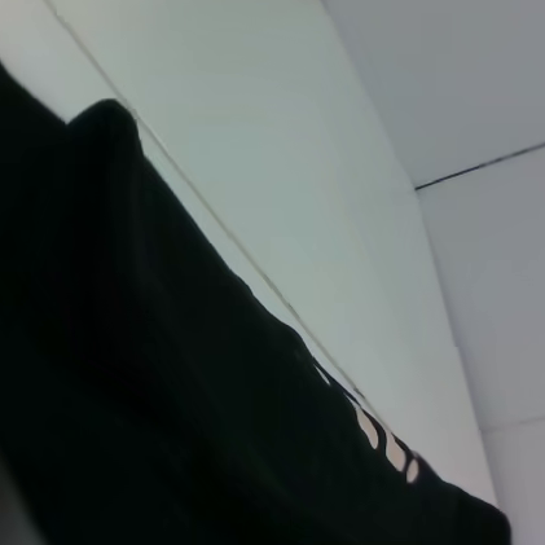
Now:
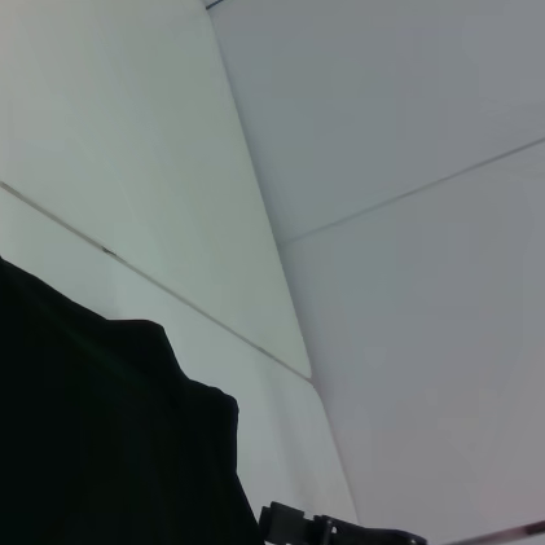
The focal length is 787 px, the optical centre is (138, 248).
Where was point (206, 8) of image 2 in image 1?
[415, 189]
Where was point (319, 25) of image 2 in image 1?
[536, 217]
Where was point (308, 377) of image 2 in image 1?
out of view
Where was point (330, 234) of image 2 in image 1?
[541, 430]
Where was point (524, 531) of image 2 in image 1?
out of view
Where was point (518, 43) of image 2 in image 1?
out of view
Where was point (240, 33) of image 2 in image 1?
[449, 215]
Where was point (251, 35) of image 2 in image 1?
[462, 218]
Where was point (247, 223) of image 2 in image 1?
[455, 401]
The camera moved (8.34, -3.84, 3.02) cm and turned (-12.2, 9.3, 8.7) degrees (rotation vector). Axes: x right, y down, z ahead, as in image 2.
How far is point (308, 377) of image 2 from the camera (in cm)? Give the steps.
Match in image 1: out of view, so can't triangulate
Depth ~ 89.0 cm
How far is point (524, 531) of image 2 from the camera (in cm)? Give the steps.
Match in image 1: out of view, so can't triangulate
Depth ~ 77.8 cm
